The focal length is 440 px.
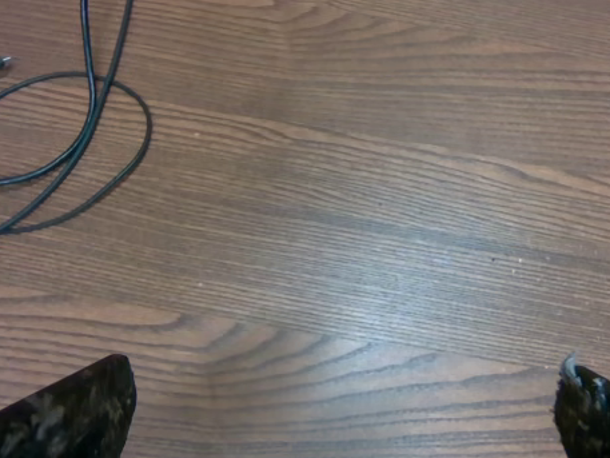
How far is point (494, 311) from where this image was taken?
0.310 m

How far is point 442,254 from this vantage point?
1.059ft

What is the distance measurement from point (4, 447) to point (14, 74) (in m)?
0.391

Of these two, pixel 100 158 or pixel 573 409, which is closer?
pixel 573 409

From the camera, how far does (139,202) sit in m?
0.339

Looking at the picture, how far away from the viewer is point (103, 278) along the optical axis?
32.3 cm

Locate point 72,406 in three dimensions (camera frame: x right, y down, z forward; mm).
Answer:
(-40, 31, 79)

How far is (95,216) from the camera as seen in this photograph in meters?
0.336

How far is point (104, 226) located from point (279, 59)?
7.60 inches

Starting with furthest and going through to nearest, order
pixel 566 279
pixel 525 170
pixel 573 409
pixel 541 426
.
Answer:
pixel 525 170
pixel 566 279
pixel 541 426
pixel 573 409

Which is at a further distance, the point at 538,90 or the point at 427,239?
the point at 538,90

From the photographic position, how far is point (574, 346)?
0.301 meters

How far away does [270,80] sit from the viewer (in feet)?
1.205

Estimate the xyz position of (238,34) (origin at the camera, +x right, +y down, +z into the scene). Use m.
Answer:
(-0.056, -0.168, 0.381)

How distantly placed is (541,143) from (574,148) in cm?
3.0

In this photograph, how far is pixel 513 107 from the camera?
35.8 cm

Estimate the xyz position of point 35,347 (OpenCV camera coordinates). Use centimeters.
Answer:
(-18.0, 8.0, 31.0)

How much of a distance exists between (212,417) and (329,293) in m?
0.113

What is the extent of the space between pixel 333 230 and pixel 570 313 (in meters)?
0.192

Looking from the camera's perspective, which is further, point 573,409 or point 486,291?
point 486,291

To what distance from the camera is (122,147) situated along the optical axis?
35.1 cm

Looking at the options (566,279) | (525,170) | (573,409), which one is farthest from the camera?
(525,170)

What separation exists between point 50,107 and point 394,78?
0.913ft
